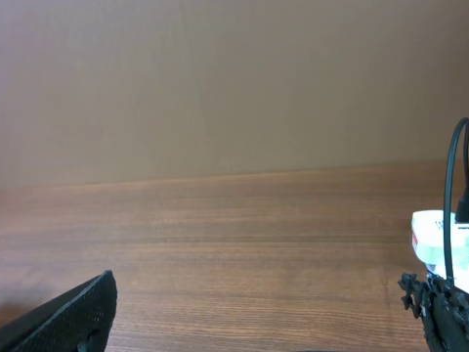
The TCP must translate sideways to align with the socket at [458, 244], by nineteen centimetres to the right.
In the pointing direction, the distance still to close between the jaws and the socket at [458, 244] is eighteen centimetres.
